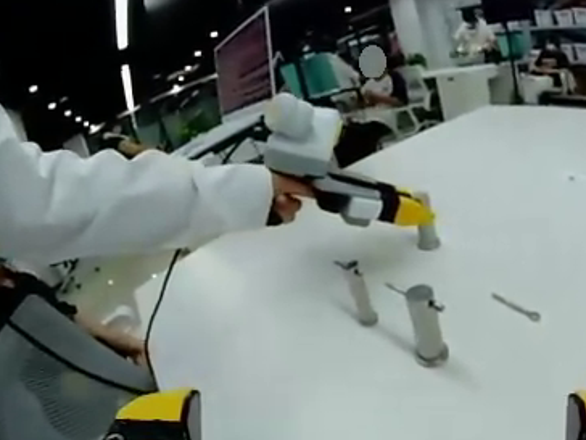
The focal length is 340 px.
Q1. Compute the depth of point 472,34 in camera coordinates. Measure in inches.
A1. roughly 144 inches

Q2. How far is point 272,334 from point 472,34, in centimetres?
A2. roughly 484 centimetres

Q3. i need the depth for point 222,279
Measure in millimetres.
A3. roughly 476 millimetres

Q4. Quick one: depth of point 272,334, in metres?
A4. roughly 0.33 metres

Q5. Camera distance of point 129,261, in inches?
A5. roughly 128 inches

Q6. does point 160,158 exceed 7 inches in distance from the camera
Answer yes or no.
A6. yes

